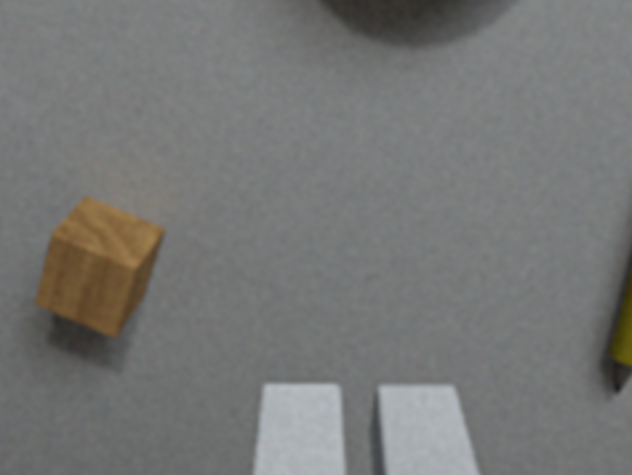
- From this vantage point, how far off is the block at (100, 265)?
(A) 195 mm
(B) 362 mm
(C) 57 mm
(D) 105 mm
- (B) 362 mm
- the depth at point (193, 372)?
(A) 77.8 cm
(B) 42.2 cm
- (B) 42.2 cm
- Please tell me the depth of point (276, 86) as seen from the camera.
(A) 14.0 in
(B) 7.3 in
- (A) 14.0 in
